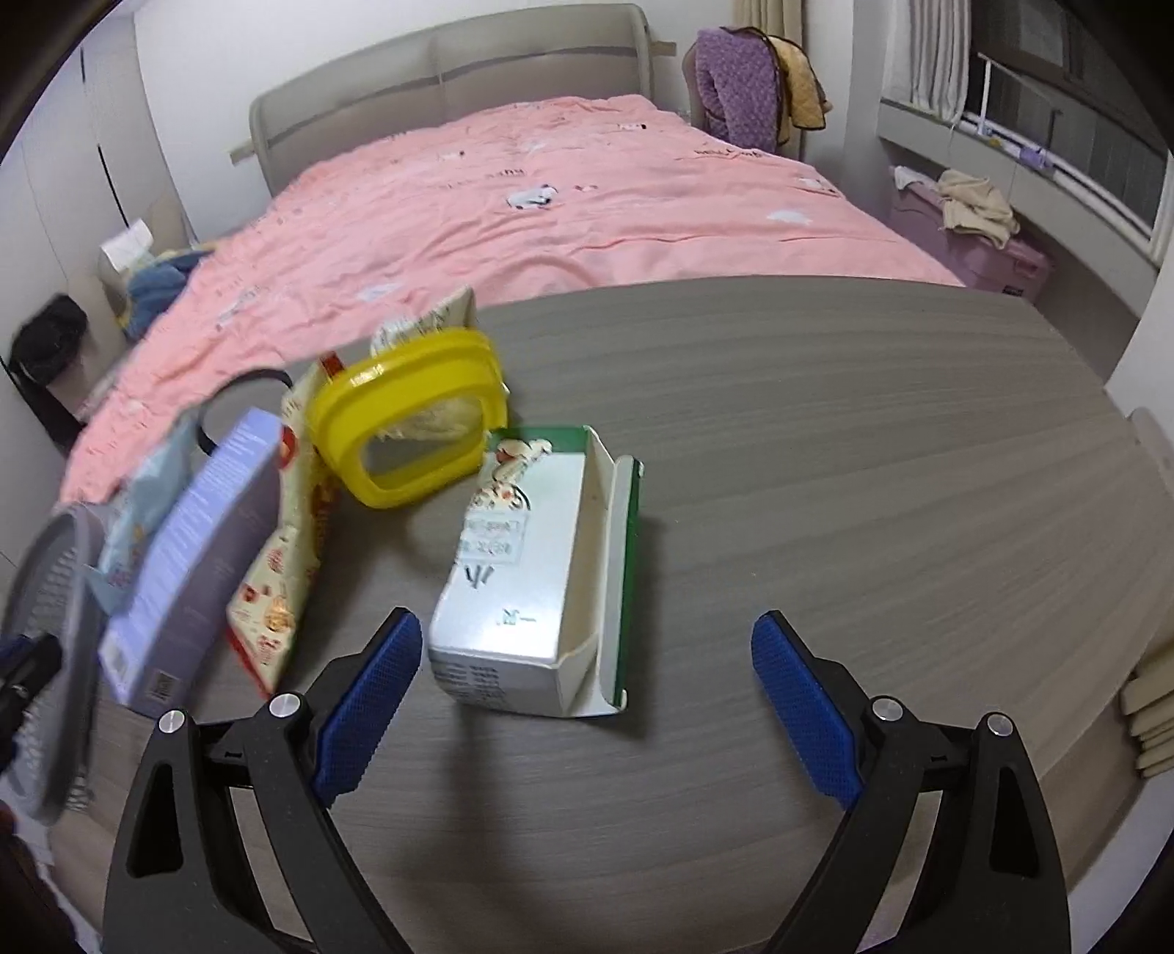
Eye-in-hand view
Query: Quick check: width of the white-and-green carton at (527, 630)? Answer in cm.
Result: About 5 centimetres
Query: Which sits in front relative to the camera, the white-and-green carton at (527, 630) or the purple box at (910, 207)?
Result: The white-and-green carton
